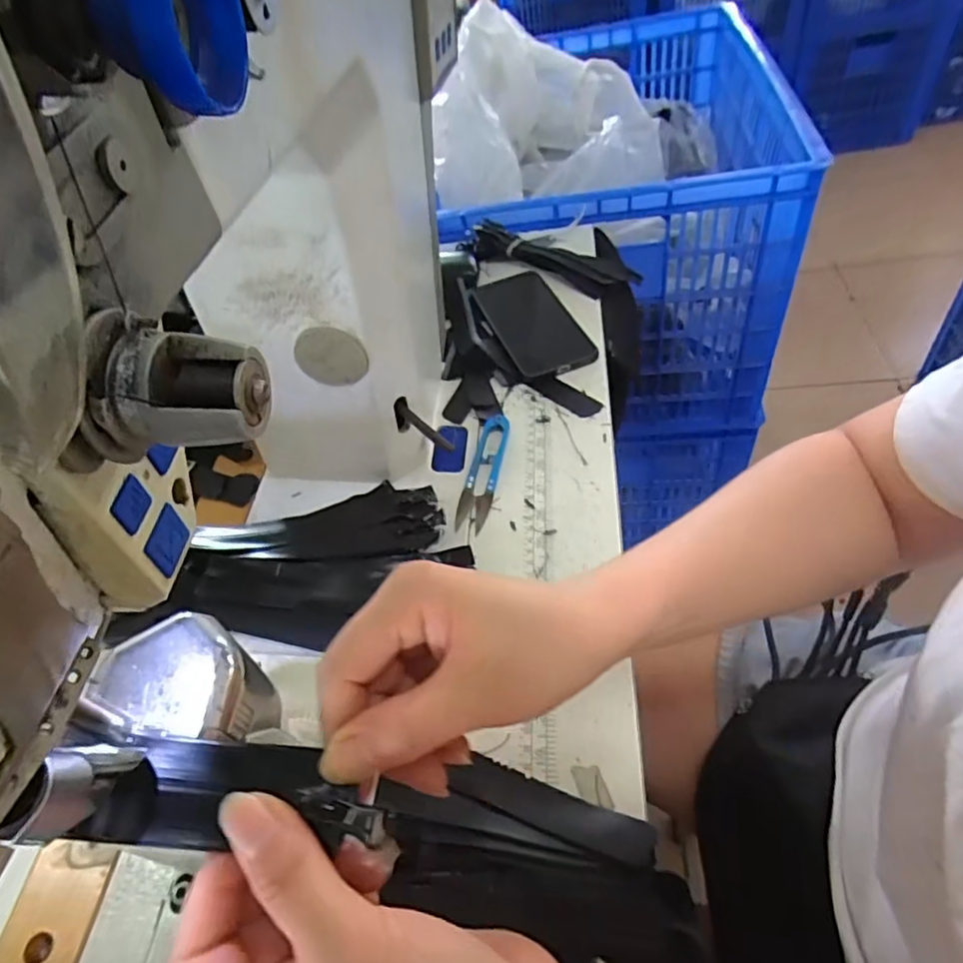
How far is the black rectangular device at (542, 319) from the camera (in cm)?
59.0
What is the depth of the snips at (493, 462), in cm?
48.2
